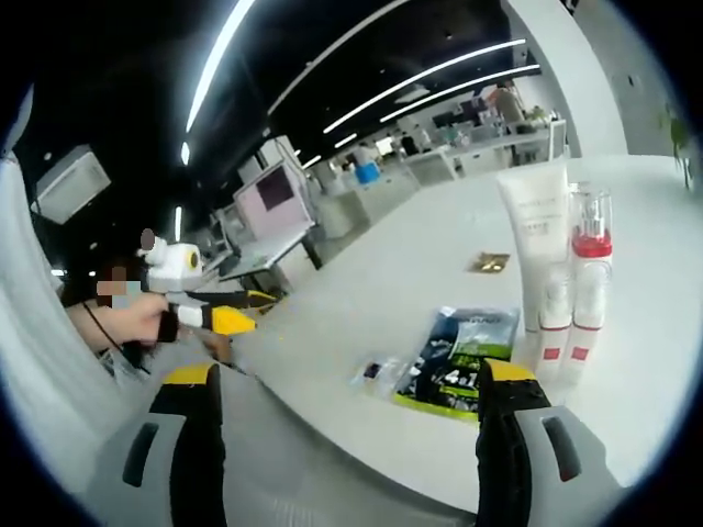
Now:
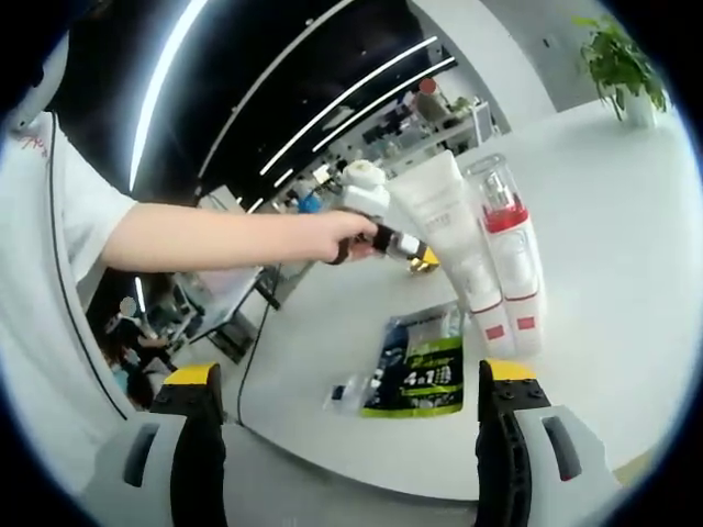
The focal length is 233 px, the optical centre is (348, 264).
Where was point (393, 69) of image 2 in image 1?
[476, 61]
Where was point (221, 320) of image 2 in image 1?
[260, 266]
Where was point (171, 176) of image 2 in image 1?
[240, 112]
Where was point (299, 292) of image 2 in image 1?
[346, 256]
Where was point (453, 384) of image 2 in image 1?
hidden
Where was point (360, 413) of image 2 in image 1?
[391, 398]
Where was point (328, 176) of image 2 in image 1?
[391, 149]
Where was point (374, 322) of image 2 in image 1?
[423, 307]
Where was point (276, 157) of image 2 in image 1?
[343, 119]
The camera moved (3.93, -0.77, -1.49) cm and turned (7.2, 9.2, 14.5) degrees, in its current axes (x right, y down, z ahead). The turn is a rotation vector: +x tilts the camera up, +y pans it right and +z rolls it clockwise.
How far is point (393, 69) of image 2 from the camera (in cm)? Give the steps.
Same point in image 1: (476, 61)
Lens distortion: too large to triangulate
Depth by eye ≈ 339.0 cm
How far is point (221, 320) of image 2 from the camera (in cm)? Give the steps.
Same point in image 1: (260, 266)
Lens distortion: too large to triangulate
Depth by eye ≈ 57.9 cm
